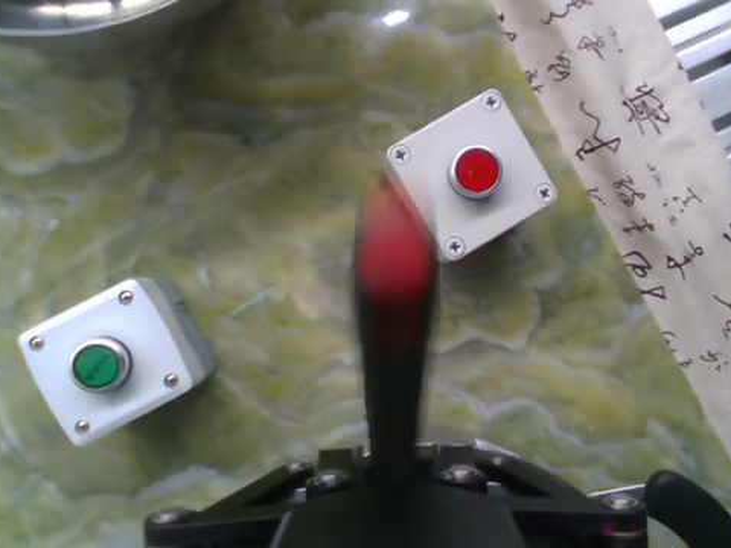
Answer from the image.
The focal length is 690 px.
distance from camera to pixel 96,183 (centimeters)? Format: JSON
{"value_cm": 45.6}

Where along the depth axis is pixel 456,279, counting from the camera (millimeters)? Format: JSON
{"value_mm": 463}

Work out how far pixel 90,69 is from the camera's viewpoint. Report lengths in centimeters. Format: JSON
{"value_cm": 45.7}

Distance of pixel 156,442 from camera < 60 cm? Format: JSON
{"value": true}

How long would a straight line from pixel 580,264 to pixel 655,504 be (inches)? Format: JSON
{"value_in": 6.8}

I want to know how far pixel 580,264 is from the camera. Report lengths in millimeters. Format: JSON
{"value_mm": 465}

